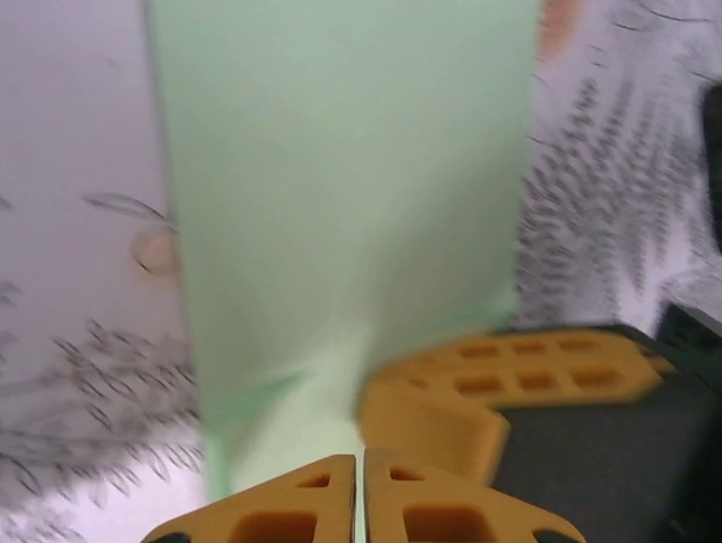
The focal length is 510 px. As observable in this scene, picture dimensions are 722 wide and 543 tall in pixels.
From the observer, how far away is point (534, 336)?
0.134 meters

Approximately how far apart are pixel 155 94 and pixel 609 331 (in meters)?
0.118

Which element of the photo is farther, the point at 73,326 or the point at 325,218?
the point at 325,218

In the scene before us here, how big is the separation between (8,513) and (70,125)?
0.213 ft

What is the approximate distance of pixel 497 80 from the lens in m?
0.129

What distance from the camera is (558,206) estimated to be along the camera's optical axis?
0.523ft

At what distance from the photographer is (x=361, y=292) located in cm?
11.9

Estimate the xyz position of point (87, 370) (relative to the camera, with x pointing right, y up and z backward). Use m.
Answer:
(-0.047, -0.017, -0.085)

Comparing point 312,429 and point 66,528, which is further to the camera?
point 312,429

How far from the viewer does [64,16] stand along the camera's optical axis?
0.235 feet

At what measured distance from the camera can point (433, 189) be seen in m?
0.125

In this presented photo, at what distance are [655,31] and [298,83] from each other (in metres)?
0.135

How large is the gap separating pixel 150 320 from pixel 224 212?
0.077ft

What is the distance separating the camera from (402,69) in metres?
0.110

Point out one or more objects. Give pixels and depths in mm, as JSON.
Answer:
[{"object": "sheet", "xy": [342, 168], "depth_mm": 107}]

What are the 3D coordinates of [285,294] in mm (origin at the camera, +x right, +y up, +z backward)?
(-16, -5, -106)

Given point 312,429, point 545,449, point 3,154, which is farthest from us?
point 312,429

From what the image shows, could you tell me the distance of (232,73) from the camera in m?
0.088
